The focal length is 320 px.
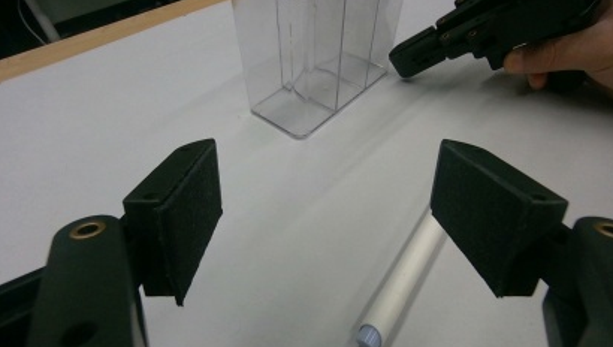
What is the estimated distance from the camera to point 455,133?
0.246 metres

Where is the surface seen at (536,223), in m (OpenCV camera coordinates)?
(0.052, 0.011, 0.074)

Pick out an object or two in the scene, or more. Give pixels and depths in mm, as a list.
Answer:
- tube (405, 275): 161 mm
- container (316, 63): 208 mm

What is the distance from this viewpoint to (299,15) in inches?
6.94

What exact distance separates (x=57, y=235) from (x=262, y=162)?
0.541ft

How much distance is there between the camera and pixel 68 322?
0.049 metres

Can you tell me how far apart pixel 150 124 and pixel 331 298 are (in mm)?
197

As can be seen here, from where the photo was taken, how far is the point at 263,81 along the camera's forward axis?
0.229 metres

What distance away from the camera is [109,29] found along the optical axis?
1.361ft

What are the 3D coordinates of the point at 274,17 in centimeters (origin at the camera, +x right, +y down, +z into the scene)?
(-1.8, -9.0, 18.5)

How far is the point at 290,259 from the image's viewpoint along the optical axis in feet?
0.587

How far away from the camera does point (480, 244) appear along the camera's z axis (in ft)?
0.290

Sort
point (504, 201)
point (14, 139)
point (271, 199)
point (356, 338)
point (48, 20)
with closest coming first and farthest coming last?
point (504, 201)
point (356, 338)
point (271, 199)
point (14, 139)
point (48, 20)

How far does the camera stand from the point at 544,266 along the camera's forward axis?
0.077 metres

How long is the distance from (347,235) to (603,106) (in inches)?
9.72

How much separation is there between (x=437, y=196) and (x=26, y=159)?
28.2 cm

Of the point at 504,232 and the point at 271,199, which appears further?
the point at 271,199

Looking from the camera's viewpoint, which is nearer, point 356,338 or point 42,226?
point 356,338
